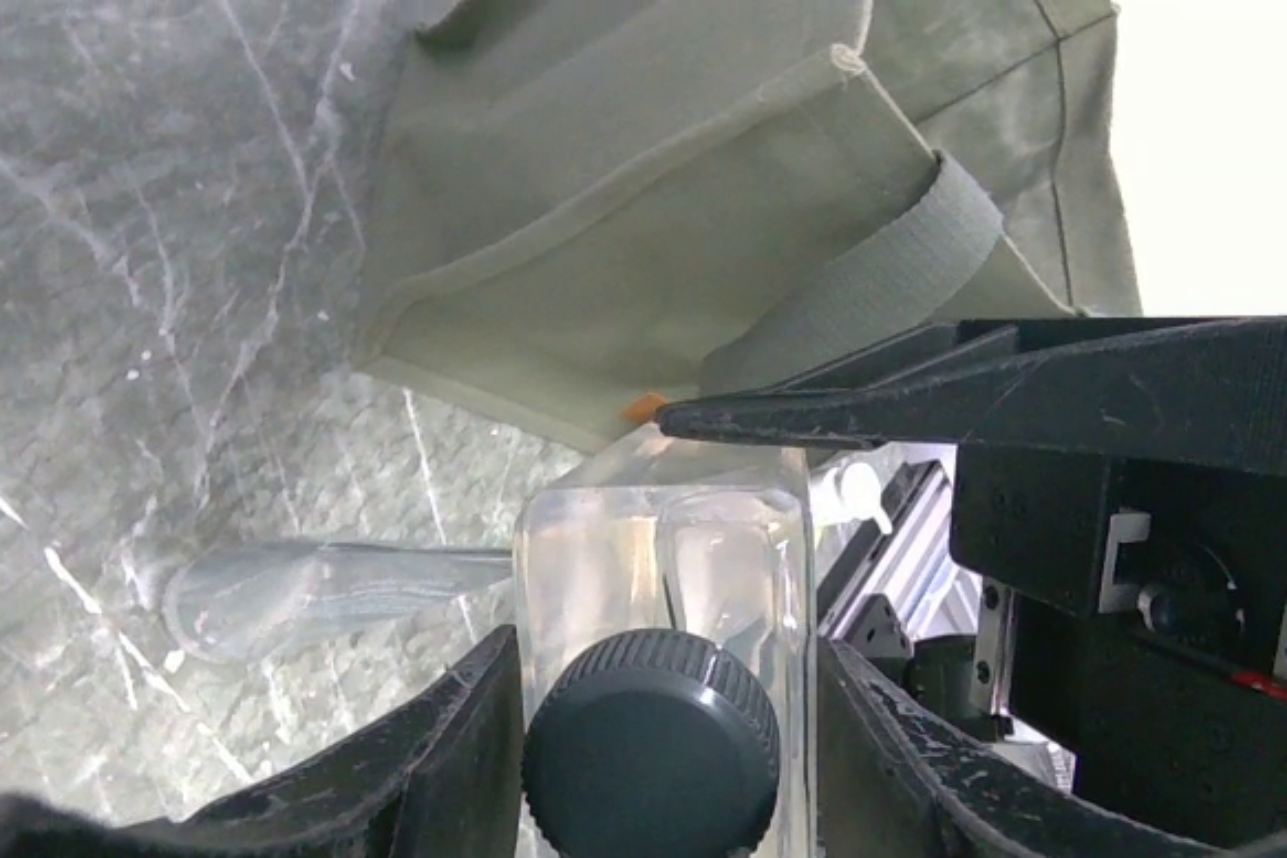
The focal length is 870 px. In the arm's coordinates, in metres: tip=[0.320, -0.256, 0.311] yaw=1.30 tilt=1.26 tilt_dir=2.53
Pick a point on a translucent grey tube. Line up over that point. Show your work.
Translucent grey tube: pixel (252, 601)
Spot straight below the gripper: (168, 700)
Gap right in the picture ≈ -0.010 m, ignoring height (the point only appears right of the landing spot because of the viewpoint)
Gap up in the picture ≈ 0.027 m
Picture right, in the arm's axes = (cos(yaw), sin(yaw)) = (cos(1.30), sin(1.30)) = (0.267, 0.964)
Picture up, in the arm's axes = (-sin(yaw), cos(yaw)) = (-0.964, 0.267)
Move = gap right × picture right + gap up × picture up = -0.010 × (0.267, 0.964) + 0.027 × (-0.964, 0.267) = (-0.029, -0.002) m
Target = tip + move = (0.320, -0.256) + (-0.029, -0.002) = (0.291, -0.258) m
Length of the move = √((-0.029)² + (-0.002)²) = 0.029 m
Already lined up (within 0.02 m)? 0.029 ≥ 0.02, so no
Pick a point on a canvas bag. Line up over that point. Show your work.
Canvas bag: pixel (639, 197)
Spot straight below the gripper: (168, 700)
Gap right in the picture ≈ 0.069 m
Gap up in the picture ≈ 0.170 m
Picture right, in the arm's axes = (cos(yaw), sin(yaw)) = (cos(1.30), sin(1.30)) = (0.267, 0.964)
Picture up, in the arm's axes = (-sin(yaw), cos(yaw)) = (-0.964, 0.267)
Move = gap right × picture right + gap up × picture up = 0.069 × (0.267, 0.964) + 0.170 × (-0.964, 0.267) = (-0.145, 0.112) m
Target = tip + move = (0.320, -0.256) + (-0.145, 0.112) = (0.175, -0.144) m
Length of the move = √((-0.145)² + 0.112²) = 0.183 m
Already lined up (within 0.02 m)? 0.183 ≥ 0.02, so no
